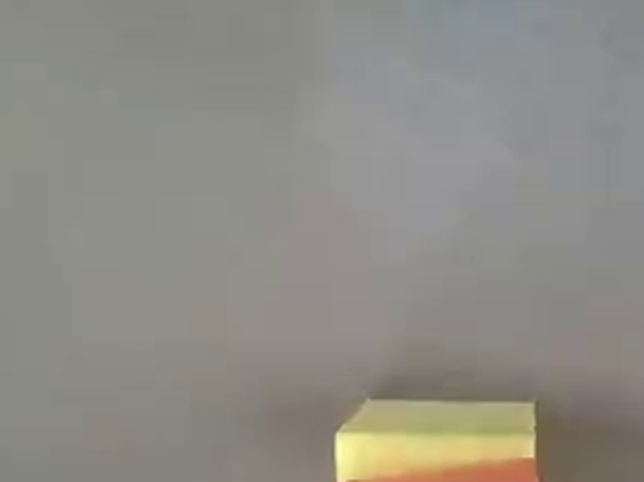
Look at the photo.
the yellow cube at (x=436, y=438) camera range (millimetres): 254
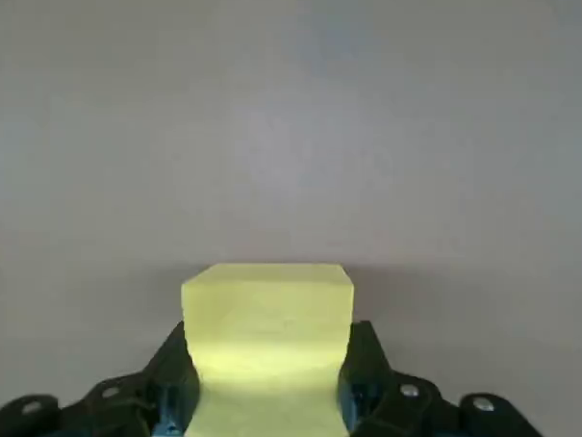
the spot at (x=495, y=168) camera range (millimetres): 202
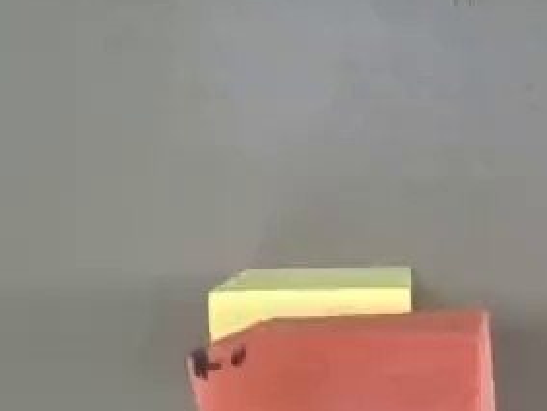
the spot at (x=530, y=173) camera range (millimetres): 267
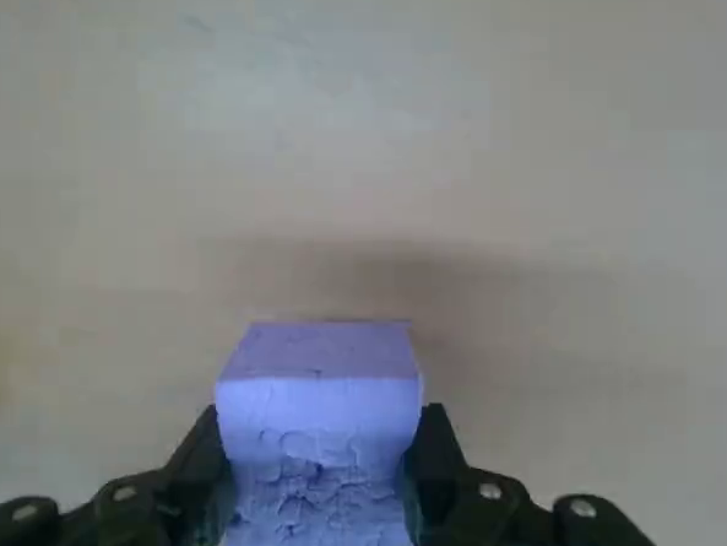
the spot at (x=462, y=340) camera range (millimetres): 242
